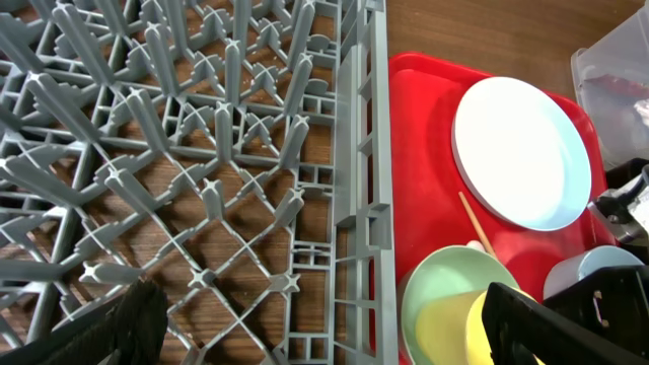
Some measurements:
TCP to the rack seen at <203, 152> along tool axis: 7.4in
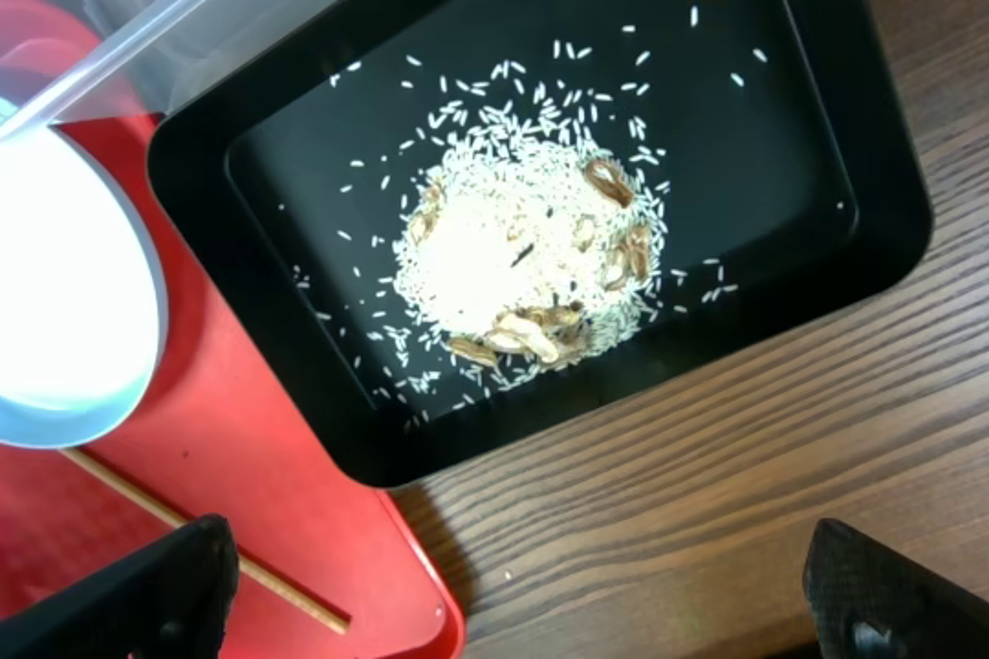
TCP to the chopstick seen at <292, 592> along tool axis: 7.4in
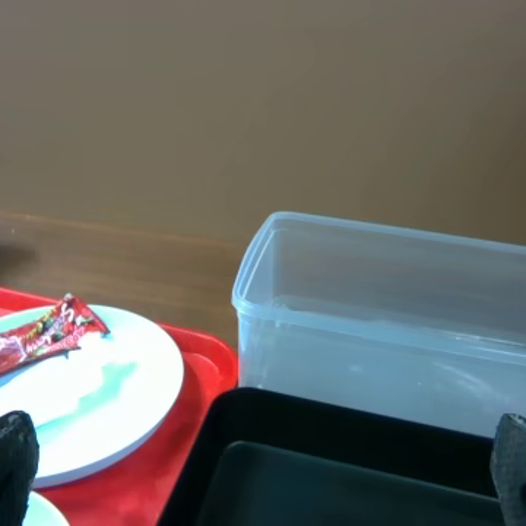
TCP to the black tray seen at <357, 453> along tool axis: 6.4in
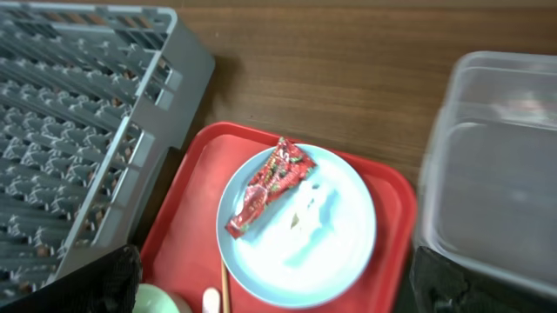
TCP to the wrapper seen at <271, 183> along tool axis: 9.1in
